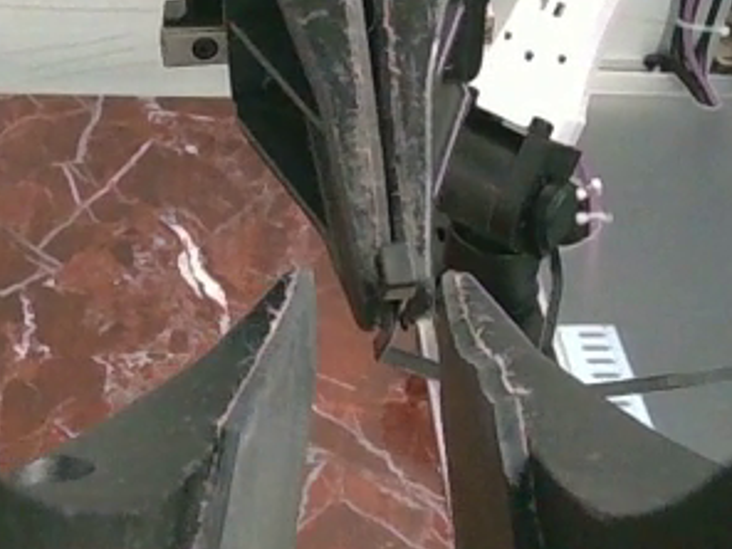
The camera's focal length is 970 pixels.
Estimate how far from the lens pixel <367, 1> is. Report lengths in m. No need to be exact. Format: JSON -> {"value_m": 0.17}
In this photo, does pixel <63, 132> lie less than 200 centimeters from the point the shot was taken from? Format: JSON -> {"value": true}
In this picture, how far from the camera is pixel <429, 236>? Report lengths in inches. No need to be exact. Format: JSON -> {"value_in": 6}
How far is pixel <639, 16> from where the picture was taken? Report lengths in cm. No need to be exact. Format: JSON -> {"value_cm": 84}
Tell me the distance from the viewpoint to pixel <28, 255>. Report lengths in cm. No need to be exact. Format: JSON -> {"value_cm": 64}
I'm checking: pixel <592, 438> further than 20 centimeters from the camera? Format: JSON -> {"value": false}
